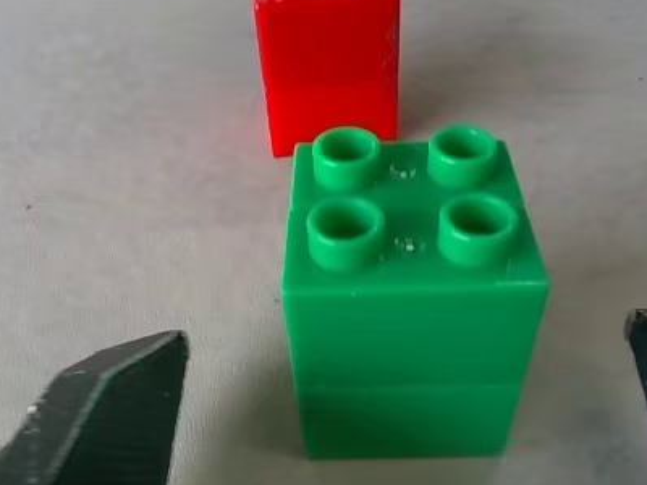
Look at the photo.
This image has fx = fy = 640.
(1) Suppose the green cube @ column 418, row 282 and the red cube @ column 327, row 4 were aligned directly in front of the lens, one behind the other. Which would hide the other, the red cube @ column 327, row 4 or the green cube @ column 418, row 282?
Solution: the green cube
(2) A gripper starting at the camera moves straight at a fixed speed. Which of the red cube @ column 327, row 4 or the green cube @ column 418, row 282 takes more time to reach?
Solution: the red cube
